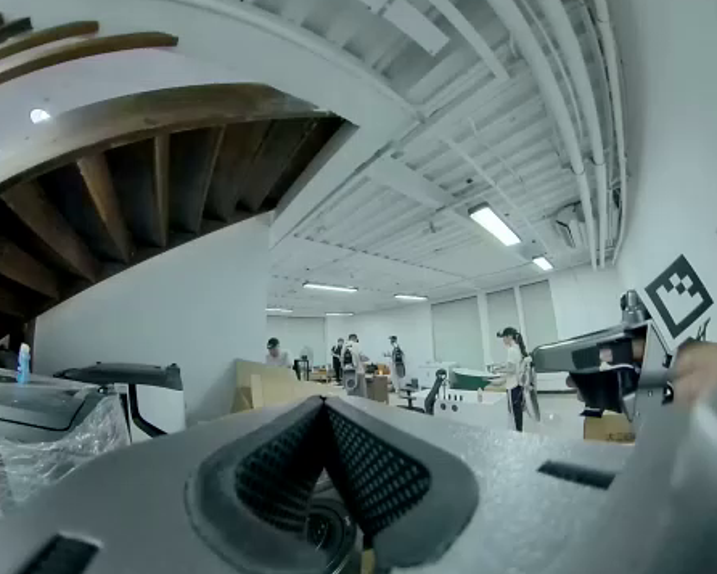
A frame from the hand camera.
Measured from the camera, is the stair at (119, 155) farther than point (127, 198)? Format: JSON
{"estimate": false}

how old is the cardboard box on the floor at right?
Can't tell the box's age from a photo.

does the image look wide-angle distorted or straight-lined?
wide-angle, clearly distorted

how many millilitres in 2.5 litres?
2.5 litres is 2500 millilitres.

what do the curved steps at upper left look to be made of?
dark wood

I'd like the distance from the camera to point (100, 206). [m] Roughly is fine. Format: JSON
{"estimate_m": 0.6}

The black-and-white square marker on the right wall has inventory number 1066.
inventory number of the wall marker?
1066

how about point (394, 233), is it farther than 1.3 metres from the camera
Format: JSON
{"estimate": true}

